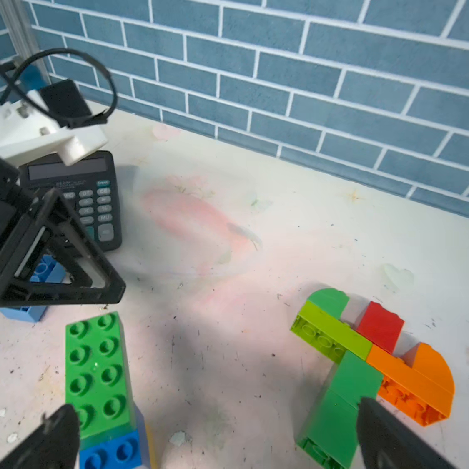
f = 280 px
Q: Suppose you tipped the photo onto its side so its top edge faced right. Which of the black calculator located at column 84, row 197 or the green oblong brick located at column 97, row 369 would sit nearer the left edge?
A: the green oblong brick
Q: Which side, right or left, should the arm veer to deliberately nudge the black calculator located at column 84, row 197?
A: left
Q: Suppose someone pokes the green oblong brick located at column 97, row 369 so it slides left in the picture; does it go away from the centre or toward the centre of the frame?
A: away from the centre
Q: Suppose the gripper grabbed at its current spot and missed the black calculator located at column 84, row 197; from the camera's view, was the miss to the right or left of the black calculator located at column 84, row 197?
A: right
